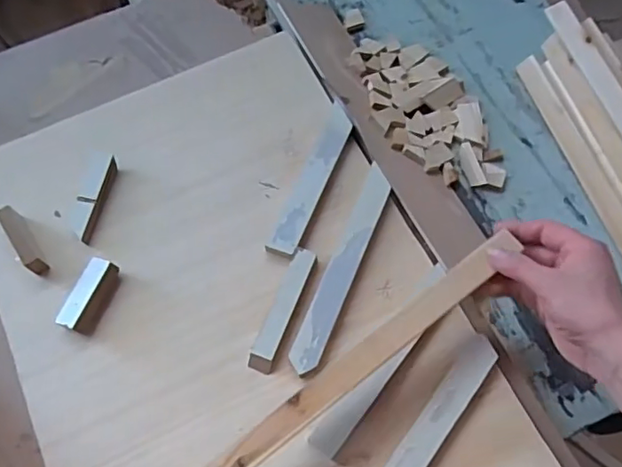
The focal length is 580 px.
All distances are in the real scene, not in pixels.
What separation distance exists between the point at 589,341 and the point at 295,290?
0.880 ft

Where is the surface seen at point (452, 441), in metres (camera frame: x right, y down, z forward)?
(0.131, 0.193, 0.534)

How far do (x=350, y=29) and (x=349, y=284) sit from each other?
38.0 centimetres

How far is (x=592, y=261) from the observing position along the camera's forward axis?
18.78 inches

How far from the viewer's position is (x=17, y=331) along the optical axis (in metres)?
0.585

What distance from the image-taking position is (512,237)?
53.0 cm

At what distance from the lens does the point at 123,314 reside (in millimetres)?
587

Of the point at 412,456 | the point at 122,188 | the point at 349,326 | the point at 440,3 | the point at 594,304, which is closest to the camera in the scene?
the point at 594,304

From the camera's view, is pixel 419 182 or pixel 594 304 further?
pixel 419 182

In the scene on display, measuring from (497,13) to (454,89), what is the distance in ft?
0.512

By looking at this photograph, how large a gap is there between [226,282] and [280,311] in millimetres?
72

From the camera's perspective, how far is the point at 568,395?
1.941 ft

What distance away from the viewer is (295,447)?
0.536 meters

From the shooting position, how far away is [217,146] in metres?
0.660

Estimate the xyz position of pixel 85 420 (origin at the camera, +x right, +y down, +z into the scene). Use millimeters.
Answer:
(-216, 179, 552)

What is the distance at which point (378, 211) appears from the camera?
2.031ft

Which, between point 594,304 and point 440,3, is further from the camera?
point 440,3

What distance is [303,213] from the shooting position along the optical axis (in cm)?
61.6

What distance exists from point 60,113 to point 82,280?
243mm

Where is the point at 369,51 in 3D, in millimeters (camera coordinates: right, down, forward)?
(77, -240, 758)

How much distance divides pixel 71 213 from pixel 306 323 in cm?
28.3

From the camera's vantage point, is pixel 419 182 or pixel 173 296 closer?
pixel 173 296

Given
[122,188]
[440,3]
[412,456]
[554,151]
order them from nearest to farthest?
[412,456] < [122,188] < [554,151] < [440,3]
